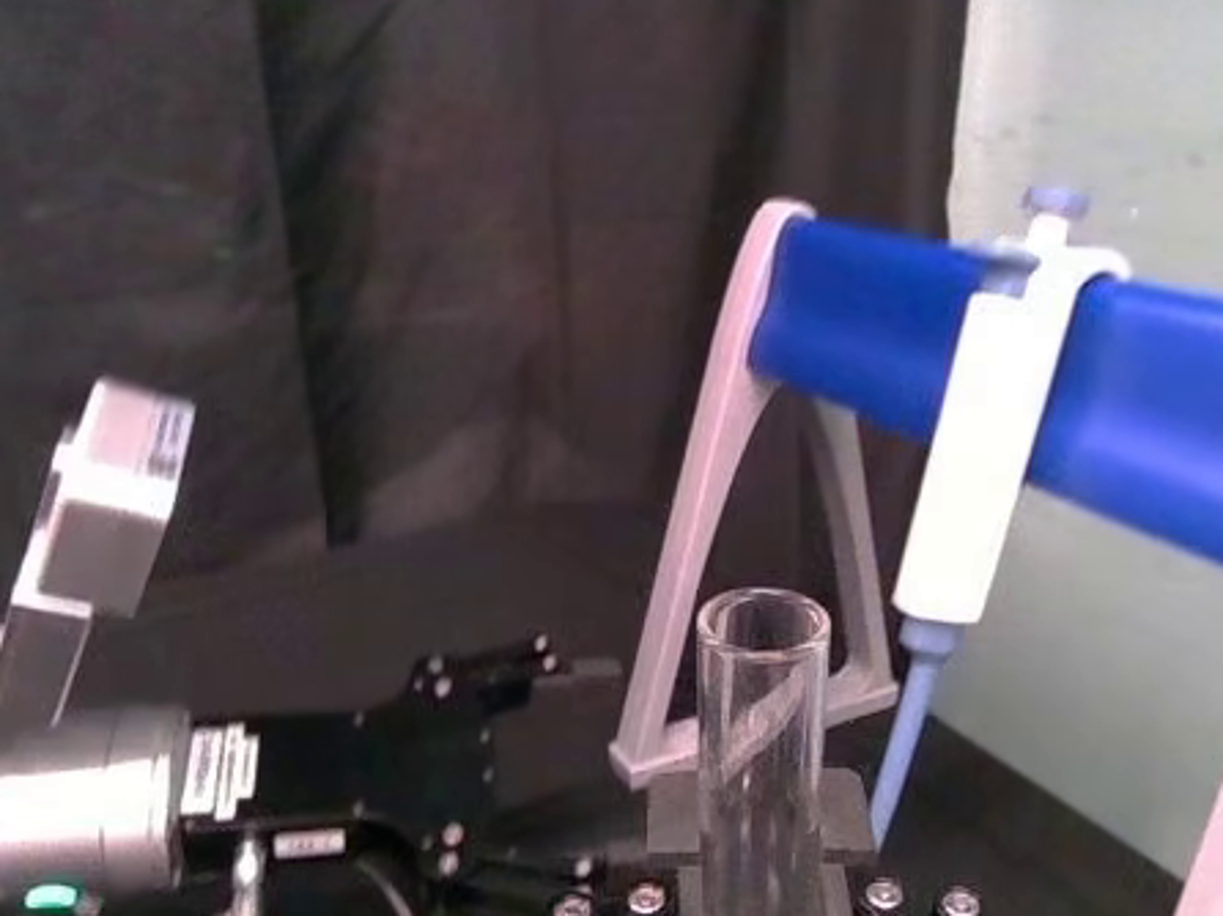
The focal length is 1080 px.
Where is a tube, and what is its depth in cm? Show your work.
Position in the image: (763, 637)
Edges: (700, 807), (818, 807)
Size in the image = 818 - 700 = 118 px
Physical size ≈ 1.5 cm
Distance from the camera = focal length * physical size / size in the image = 1080 * 1.5 / 118 = 13.7 cm
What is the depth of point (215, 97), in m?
0.645
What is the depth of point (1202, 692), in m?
0.779
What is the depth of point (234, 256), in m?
0.679
